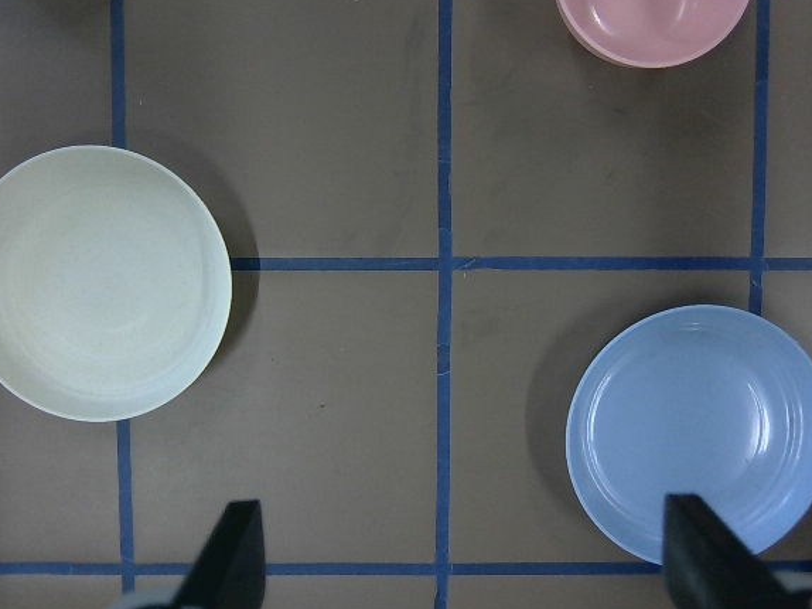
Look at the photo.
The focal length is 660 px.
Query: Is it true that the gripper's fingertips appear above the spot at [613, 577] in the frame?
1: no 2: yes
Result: 2
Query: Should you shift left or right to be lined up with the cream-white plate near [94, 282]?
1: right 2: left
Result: 2
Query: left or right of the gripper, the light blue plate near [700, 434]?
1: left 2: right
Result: 2
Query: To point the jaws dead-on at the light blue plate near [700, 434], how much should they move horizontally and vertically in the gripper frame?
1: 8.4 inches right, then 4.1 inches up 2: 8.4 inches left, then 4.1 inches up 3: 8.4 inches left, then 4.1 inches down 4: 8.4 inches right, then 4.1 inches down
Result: 4
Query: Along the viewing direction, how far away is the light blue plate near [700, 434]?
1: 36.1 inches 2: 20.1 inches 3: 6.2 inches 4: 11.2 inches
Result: 2
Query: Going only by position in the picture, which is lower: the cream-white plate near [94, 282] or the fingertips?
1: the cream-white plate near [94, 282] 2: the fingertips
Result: 2
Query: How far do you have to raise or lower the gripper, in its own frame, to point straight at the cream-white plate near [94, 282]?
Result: 0.6 inches up.
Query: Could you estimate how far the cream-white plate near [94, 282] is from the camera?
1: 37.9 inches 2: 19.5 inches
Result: 2
